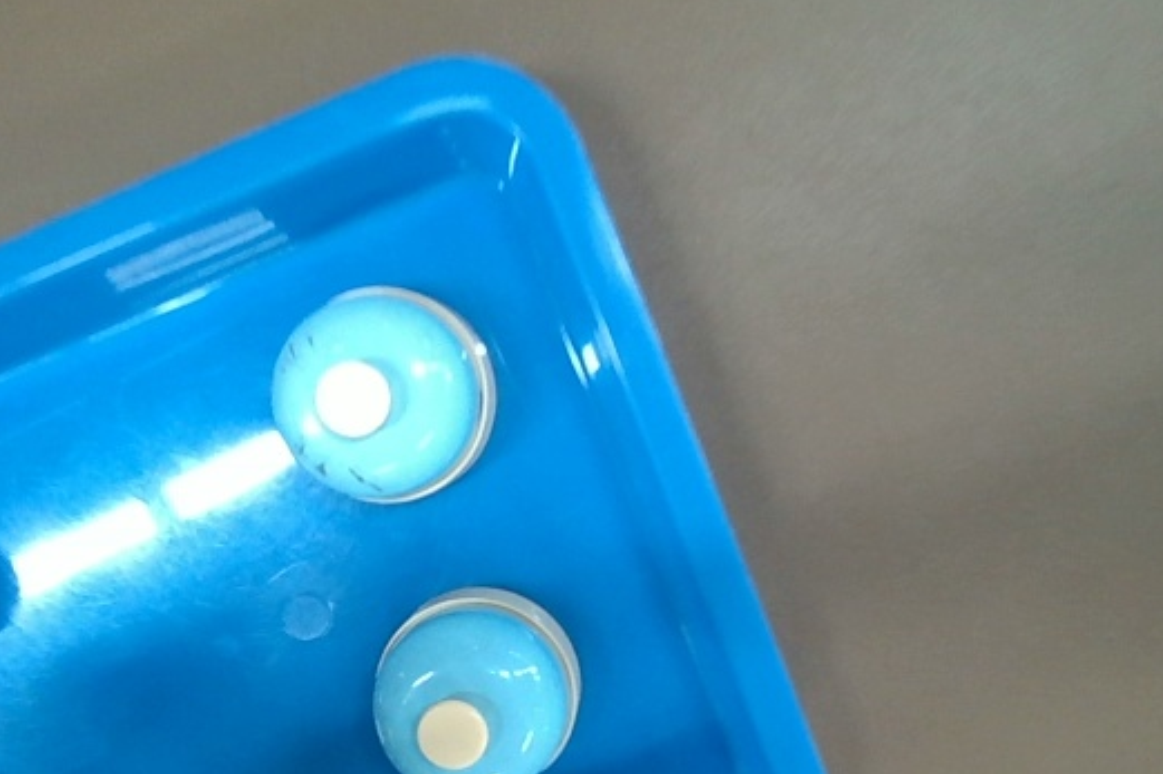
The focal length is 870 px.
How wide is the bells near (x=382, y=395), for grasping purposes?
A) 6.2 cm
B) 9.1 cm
A
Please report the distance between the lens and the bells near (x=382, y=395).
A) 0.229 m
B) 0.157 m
A
